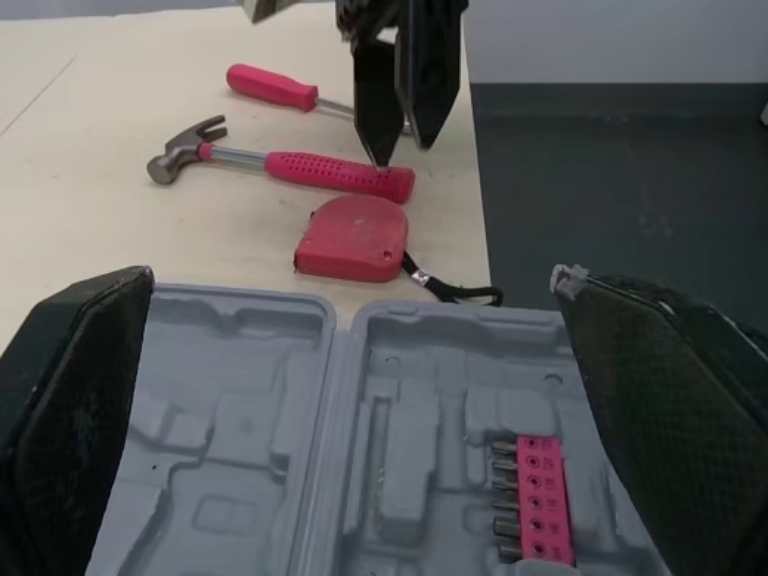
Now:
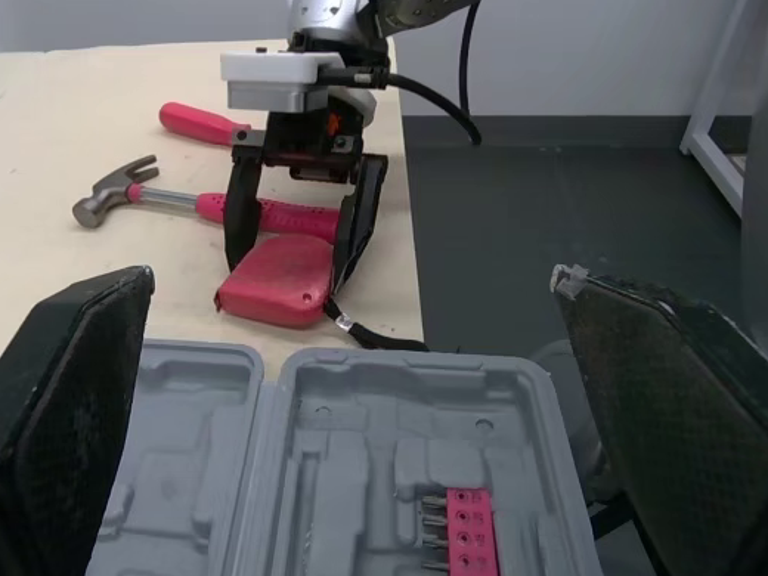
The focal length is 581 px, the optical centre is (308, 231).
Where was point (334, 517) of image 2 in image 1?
[406, 457]
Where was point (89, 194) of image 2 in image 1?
[162, 152]
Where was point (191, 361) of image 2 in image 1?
[266, 308]
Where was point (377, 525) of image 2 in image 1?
[447, 466]
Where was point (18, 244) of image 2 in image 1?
[96, 199]
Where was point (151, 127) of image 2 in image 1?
[219, 88]
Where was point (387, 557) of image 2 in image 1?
[458, 496]
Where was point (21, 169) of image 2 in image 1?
[96, 128]
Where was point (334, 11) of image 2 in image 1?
moved
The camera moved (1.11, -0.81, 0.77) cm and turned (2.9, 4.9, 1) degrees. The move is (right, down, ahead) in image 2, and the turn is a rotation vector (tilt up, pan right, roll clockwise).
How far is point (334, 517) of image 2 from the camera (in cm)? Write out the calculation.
Match in image 1: (406, 457)
Lens distortion: small
With the camera's turn undone = (406, 457) rotated by (-2.9, -4.9, -1) degrees = (361, 487)
Shift in y = 487 - 517 = -30 px
Pixels from centre = 487 - 231 = 256 px
Depth = (focal length * move down - pixels from centre * move ahead) / shift = (581 * (-0.81) - 256 * 0.77) / (-30) = (-470.61 - 197.12) / (-30) = -667.73 / (-30) = 22.3 cm
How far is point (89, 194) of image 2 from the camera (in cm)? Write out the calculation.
Match in image 1: (162, 152)
Lens distortion: small
With the camera's turn undone = (162, 152) rotated by (-2.9, -4.9, -1) degrees = (108, 183)
Shift in x = 108 - 89 = 19 px
Pixels from centre = 108 - 308 = -200 px
Depth = (focal length * move right - pixels from centre * move ahead) / shift = (581 * 1.11 - (-200) * 0.77) / 19 = (644.91 - (-154)) / 19 = 798.91 / 19 = 42.0 cm
